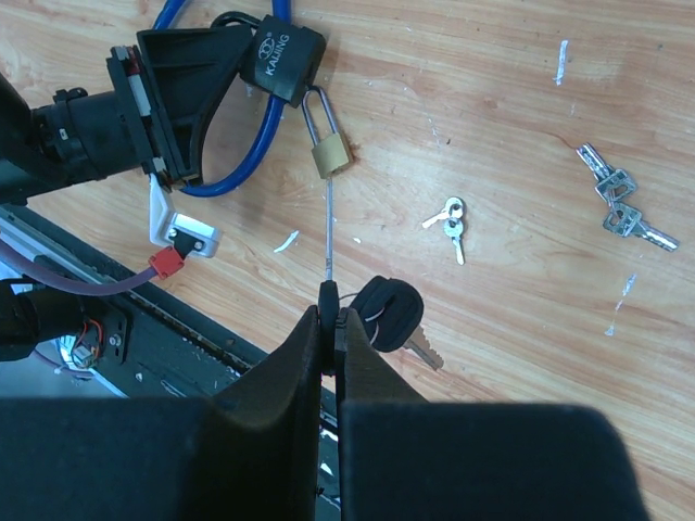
straight-line distance the spot at pixel (506, 123) to the spot at pixel (630, 37) (inches): 3.2
far object the spot at pixel (172, 240) vs the spot at pixel (29, 358): spot at pixel (29, 358)
Euclidean the spot at pixel (396, 24)–the spot at pixel (172, 240) (inches): 8.9
the spot at pixel (506, 123) observed depth (inches): 12.0
